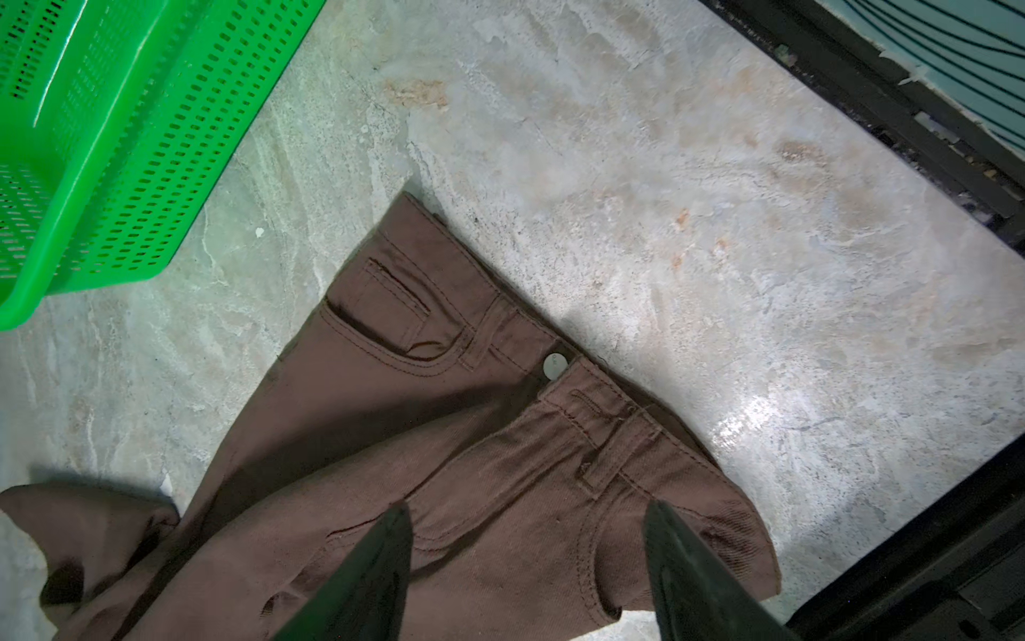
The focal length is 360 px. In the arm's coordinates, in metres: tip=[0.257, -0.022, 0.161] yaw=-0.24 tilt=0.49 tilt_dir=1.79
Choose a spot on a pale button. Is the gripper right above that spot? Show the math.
Pale button: pixel (557, 364)
Where the gripper would land: (571, 398)
Gap right in the image ≈ -0.011 m
Gap up in the image ≈ 0.017 m
Image right, in the arm's axes = (cos(yaw), sin(yaw)) = (cos(-0.24), sin(-0.24)) = (0.971, -0.238)
Image up, in the arm's axes = (-sin(yaw), cos(yaw)) = (0.238, 0.971)
Move = gap right × image right + gap up × image up = -0.011 × (0.971, -0.238) + 0.017 × (0.238, 0.971) = (-0.007, 0.019) m
Target = tip + move = (0.257, -0.022) + (-0.007, 0.019) = (0.250, -0.003) m
Length of the move = √((-0.007)² + 0.019²) = 0.02025 m
Lined up (within 0.02 m)? 0.02025 ≥ 0.02, so no
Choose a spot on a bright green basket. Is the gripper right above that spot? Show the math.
Bright green basket: pixel (136, 85)
Where the gripper would land: (571, 398)
Gap right in the image ≈ -0.230 m
Gap up in the image ≈ 0.166 m
Image right, in the arm's axes = (cos(yaw), sin(yaw)) = (cos(-0.24), sin(-0.24)) = (0.971, -0.238)
Image up, in the arm's axes = (-sin(yaw), cos(yaw)) = (0.238, 0.971)
Move = gap right × image right + gap up × image up = -0.230 × (0.971, -0.238) + 0.166 × (0.238, 0.971) = (-0.184, 0.216) m
Target = tip + move = (0.257, -0.022) + (-0.184, 0.216) = (0.073, 0.194) m
Length of the move = √((-0.184)² + 0.216²) = 0.284 m
Lined up (within 0.02 m)? 0.284 ≥ 0.02, so no
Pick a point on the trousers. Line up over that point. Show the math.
Trousers: pixel (411, 401)
Where the gripper would land: (571, 398)
Gap right in the image ≈ -0.121 m
Gap up in the image ≈ -0.014 m
Image right, in the arm's axes = (cos(yaw), sin(yaw)) = (cos(-0.24), sin(-0.24)) = (0.971, -0.238)
Image up, in the arm's axes = (-sin(yaw), cos(yaw)) = (0.238, 0.971)
Move = gap right × image right + gap up × image up = -0.121 × (0.971, -0.238) + (-0.014) × (0.238, 0.971) = (-0.121, 0.015) m
Target = tip + move = (0.257, -0.022) + (-0.121, 0.015) = (0.136, -0.007) m
Length of the move = √((-0.121)² + 0.015²) = 0.122 m
Lined up before the move (within 0.02 m)? 0.122 ≥ 0.02, so no
